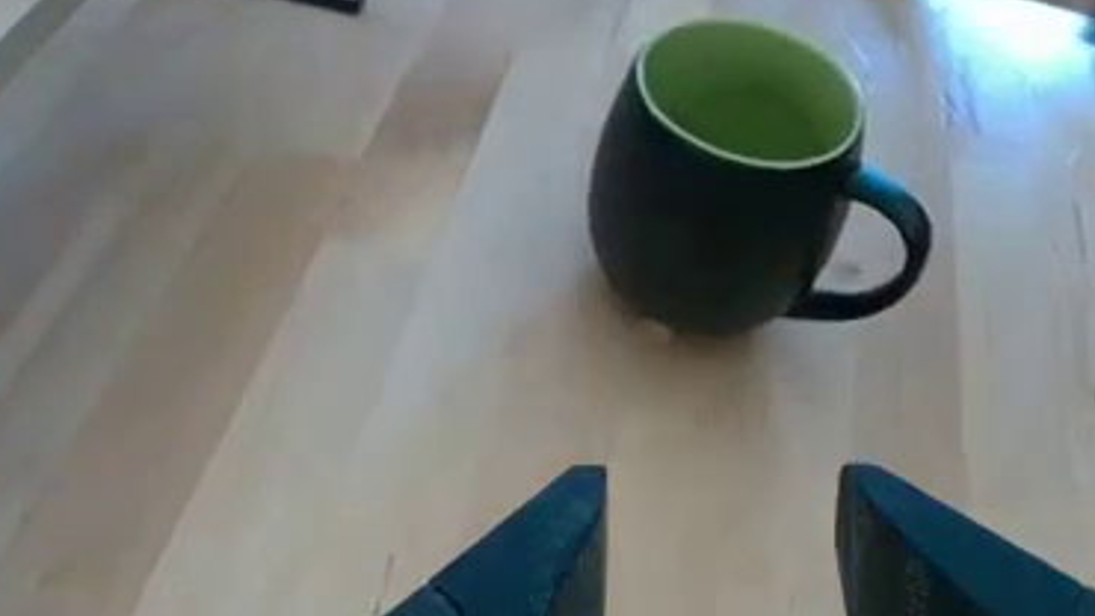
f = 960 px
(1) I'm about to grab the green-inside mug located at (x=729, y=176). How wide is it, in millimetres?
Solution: It measures about 106 millimetres.
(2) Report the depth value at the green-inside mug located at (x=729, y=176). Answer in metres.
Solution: That's 0.321 metres.
